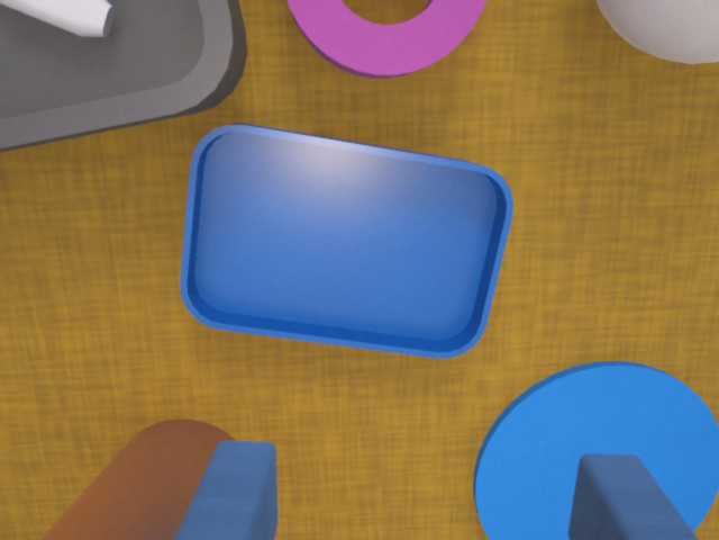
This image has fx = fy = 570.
Compared with the jaws, is the tray near [342, 241] on the left or the right? Reply in plain English. For alignment with the tray near [342, 241], the direction of travel is left.
Give me the in-plane correction for aiming the gripper at the spot at [145, 95]. Give it in inches. Round it. Reply in plain English. Relative to where the gripper currently aims, the spot at [145, 95] lies 3 inches left and 3 inches up.
Approach-axis distance from fingertips to the coaster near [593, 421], please. Give it in inches. Round it. Reply in plain English. Projected onto the approach axis, the distance from the fingertips to the coaster comes to 4 inches.
Work out how far left or right the coaster is from the claw. Give it in inches. Round it. Reply in plain English. The sideways correction needed to align the end effector with the coaster is 3 inches right.
Which of the spot at [64, 169] and the spot at [266, 140] has the smaller distance to the fingertips? Reply in plain English. Of the two candidates, the spot at [64, 169] and the spot at [266, 140], the one nearest the TCP is the spot at [266, 140].
up or down in the picture so the gripper points at the tray near [342, 241]
Reply in plain English. To aim directly at the tray near [342, 241], the end effector must shift, in its own camera frame, up.
How far ahead along the tool axis is the tray near [342, 241] from the TCP, in inches? Round it. Reply in plain English. The approach depth from the fingertips to the tray near [342, 241] is about 4 inches.
